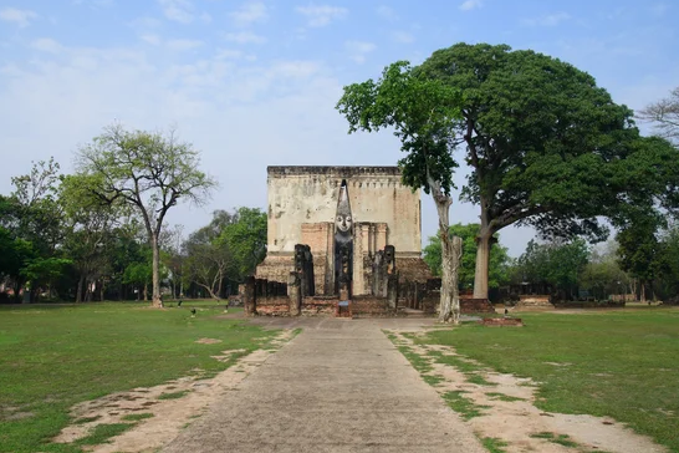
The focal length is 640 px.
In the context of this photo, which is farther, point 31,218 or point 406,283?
point 31,218

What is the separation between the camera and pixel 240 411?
656 cm

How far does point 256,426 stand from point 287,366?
4266 millimetres

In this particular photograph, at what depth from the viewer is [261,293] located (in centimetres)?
2628

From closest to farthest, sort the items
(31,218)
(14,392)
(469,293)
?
(14,392)
(469,293)
(31,218)

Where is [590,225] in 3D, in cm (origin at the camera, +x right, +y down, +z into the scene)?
(1339, -3, 3408)

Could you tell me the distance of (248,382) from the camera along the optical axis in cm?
845

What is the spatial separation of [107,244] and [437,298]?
34.2 meters

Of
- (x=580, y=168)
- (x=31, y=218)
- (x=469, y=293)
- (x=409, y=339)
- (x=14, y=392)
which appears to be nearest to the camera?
(x=14, y=392)

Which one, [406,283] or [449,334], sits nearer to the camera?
[449,334]

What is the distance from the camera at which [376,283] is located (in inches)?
1276

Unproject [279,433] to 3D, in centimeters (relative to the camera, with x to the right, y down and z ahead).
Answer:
(-52, 180, 558)

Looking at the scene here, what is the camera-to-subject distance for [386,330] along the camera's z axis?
18473mm

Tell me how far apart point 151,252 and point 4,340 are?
47.8 meters

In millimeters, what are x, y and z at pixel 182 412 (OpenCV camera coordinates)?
(-1607, 1900, 6548)

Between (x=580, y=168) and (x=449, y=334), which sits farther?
(x=580, y=168)

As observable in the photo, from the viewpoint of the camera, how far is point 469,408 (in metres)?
6.77

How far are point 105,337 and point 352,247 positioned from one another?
23883mm

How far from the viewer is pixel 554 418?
632cm

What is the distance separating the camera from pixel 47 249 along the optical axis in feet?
160

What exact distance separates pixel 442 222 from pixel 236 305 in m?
16.8

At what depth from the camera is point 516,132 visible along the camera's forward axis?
2930 cm

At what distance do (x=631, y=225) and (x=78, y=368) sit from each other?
30.8 m
